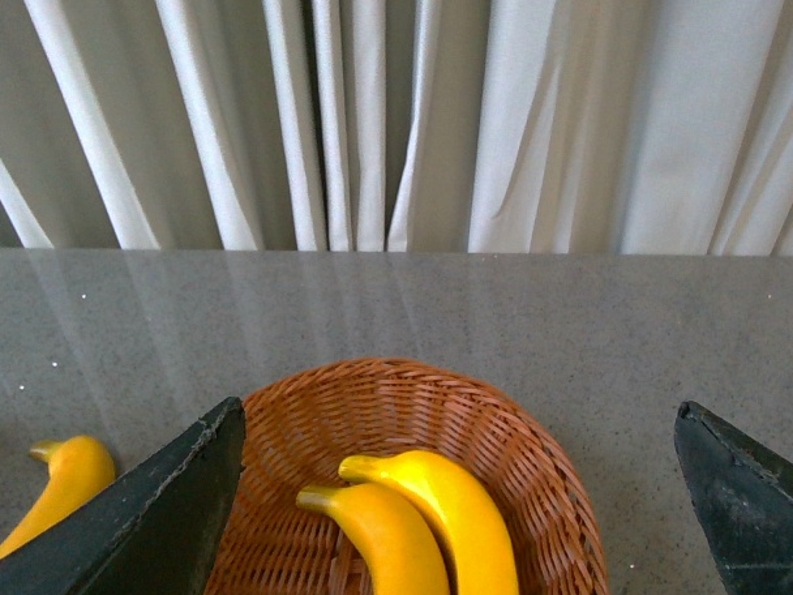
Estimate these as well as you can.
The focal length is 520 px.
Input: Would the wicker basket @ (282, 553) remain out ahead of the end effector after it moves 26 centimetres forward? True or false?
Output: False
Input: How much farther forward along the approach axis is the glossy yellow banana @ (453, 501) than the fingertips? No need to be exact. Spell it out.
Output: Twelve centimetres
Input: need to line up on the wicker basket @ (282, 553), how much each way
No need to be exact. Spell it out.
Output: Left by nine centimetres / down by twenty-one centimetres
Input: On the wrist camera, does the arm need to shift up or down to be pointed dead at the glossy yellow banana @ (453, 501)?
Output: Down
